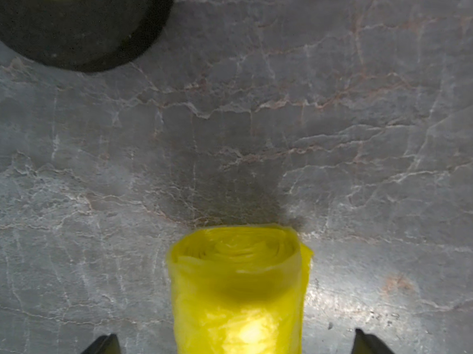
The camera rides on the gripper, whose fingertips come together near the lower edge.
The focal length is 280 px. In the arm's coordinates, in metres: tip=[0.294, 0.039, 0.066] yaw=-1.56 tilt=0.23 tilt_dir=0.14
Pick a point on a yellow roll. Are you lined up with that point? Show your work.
Yellow roll: pixel (239, 269)
Going straight down, the gripper lands at: (231, 324)
Error right in the picture ≈ 0.003 m
Error up in the picture ≈ 0.019 m
Picture right, in the arm's axes = (cos(yaw), sin(yaw)) = (cos(-1.56), sin(-1.56)) = (0.011, -1.000)
Picture up, in the arm's axes = (-sin(yaw), cos(yaw)) = (1.000, 0.011)
Move = error right * picture right + error up * picture up = 0.003 * (0.011, -1.000) + 0.019 * (1.000, 0.011) = (0.019, -0.003) m
New position = tip + move = (0.294, 0.039) + (0.019, -0.003) = (0.313, 0.036) m
Length of the move = sqrt(0.019^2 + (-0.003)^2) = 0.019 m
Lined up (within 0.02 m)? 0.019 < 0.02, so yes
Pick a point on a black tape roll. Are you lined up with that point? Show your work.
Black tape roll: pixel (89, 30)
Going straight down, the gripper lands at: (231, 324)
Error right in the picture ≈ -0.056 m
Error up in the picture ≈ 0.106 m
Picture right, in the arm's axes = (cos(yaw), sin(yaw)) = (cos(-1.56), sin(-1.56)) = (0.011, -1.000)
Picture up, in the arm's axes = (-sin(yaw), cos(yaw)) = (1.000, 0.011)
Move = error right * picture right + error up * picture up = -0.056 * (0.011, -1.000) + 0.106 * (1.000, 0.011) = (0.105, 0.057) m
New position = tip + move = (0.294, 0.039) + (0.105, 0.057) = (0.399, 0.096) m
Length of the move = sqrt(0.105^2 + 0.057^2) = 0.119 m
Lined up (within 0.02 m)? 0.119 >= 0.02, so no
